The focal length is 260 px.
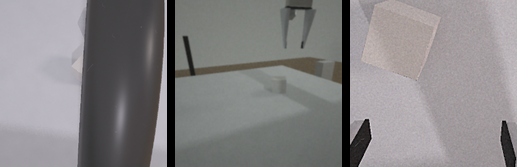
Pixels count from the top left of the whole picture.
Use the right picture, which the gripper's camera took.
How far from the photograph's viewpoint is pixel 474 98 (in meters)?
0.29

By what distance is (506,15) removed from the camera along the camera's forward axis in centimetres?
25.1

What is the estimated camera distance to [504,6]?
0.812 ft

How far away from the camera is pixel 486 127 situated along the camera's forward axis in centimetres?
30.5

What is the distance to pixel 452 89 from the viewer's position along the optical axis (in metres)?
0.29
